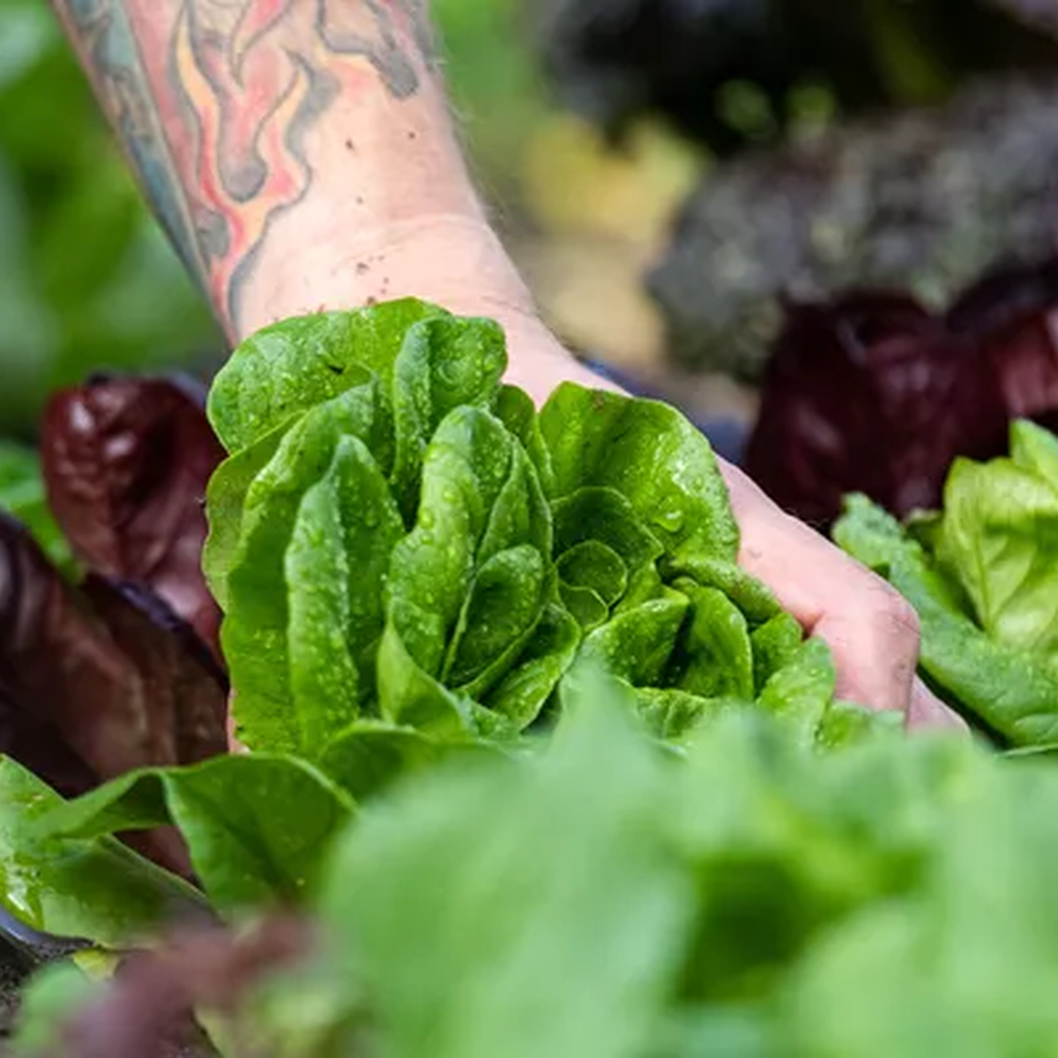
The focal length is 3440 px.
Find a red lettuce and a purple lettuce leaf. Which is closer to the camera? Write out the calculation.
Red lettuce: pixel (1003, 374), depth ~ 111.7 cm
Purple lettuce leaf: pixel (133, 485), depth ~ 99.7 cm
Depths: 99.7 < 111.7
Closer: purple lettuce leaf
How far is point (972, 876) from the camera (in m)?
0.55
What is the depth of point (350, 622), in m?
0.77
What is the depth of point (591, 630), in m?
0.79
